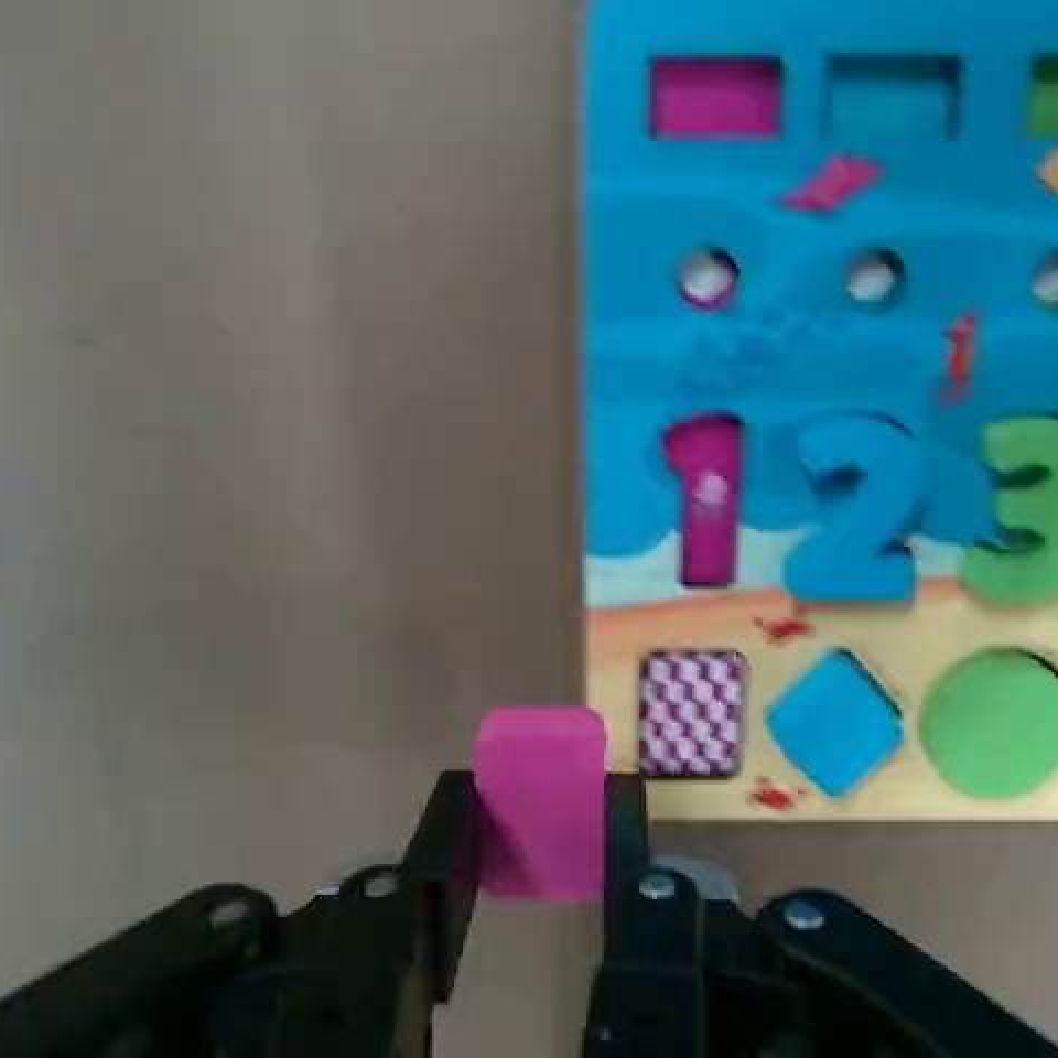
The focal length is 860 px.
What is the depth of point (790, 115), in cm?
16.9
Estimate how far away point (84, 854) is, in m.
0.224
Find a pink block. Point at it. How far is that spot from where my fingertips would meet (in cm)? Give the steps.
Where the fingertips would meet: at (544, 818), depth ≈ 15.6 cm
Pink block: at (538, 759), depth ≈ 14.0 cm
Forward = object depth - fingertip depth = 14.0 - 15.6 = -1.6 cm
Right of the fingertips ≈ 0.0 cm
Down from the fingertips ≈ -1.5 cm
Straight-line distance = √(forward² + right² + down²) = √((-1.6)² + 0.0² + (-1.5)²) = 2.2 cm
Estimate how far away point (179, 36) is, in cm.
16.6
